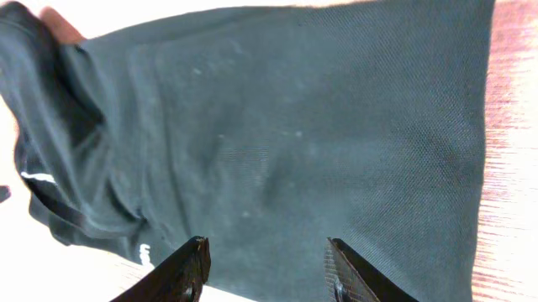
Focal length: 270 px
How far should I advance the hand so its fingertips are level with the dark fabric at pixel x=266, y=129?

approximately 85 millimetres

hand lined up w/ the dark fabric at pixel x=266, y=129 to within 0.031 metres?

yes

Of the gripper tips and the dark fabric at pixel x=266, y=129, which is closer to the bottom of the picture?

the gripper tips

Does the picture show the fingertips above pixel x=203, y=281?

yes

